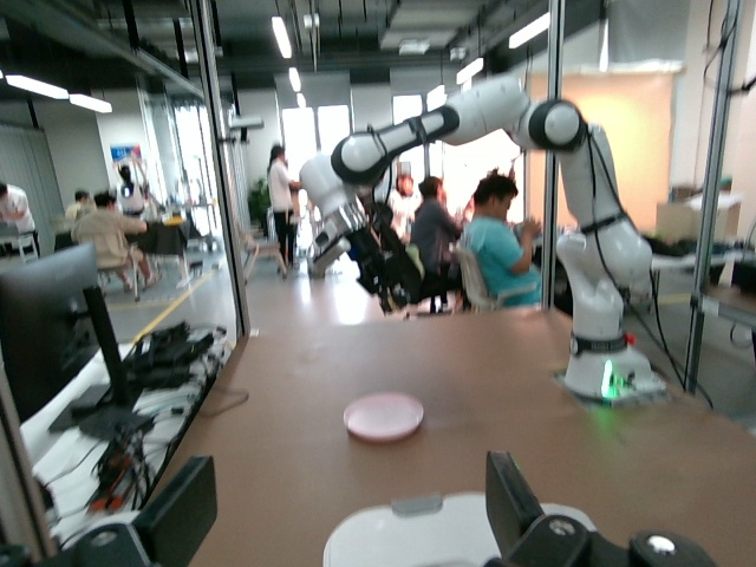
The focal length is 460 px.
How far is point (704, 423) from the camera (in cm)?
96.6
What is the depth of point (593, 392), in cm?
109.5
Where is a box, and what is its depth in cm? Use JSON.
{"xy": [425, 538], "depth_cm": 51.9}
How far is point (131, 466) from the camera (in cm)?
92.0
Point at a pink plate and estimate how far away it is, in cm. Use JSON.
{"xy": [384, 416], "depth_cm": 105.0}
